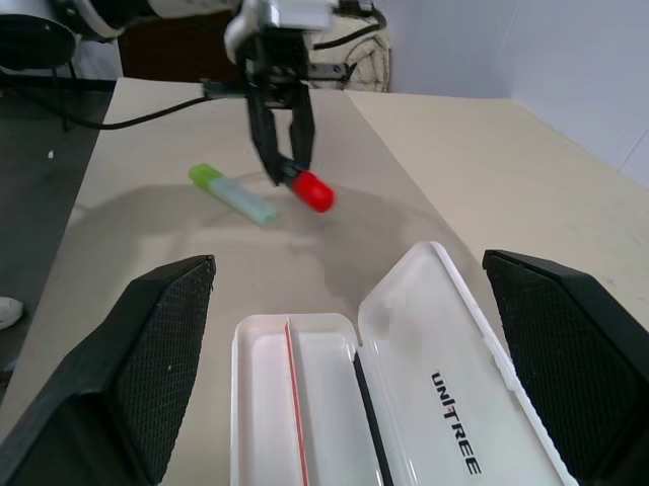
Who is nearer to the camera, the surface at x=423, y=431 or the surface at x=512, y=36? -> the surface at x=423, y=431
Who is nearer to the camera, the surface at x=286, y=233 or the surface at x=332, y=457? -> the surface at x=332, y=457
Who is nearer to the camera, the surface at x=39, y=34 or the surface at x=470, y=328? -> the surface at x=470, y=328
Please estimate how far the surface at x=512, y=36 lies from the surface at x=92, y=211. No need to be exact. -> about 88 centimetres
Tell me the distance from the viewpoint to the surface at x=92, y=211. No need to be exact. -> about 37 centimetres
